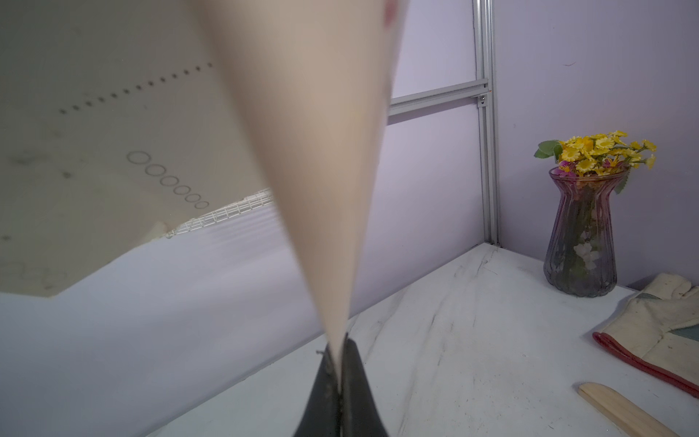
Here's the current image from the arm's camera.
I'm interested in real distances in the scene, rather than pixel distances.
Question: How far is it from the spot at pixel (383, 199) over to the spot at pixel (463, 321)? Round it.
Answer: approximately 27 centimetres

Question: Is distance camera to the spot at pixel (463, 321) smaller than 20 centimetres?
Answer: no

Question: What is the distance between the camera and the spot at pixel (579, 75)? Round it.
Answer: approximately 46 centimetres

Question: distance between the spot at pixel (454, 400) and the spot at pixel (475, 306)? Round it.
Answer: approximately 19 centimetres

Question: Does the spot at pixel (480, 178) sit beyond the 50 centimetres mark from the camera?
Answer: yes

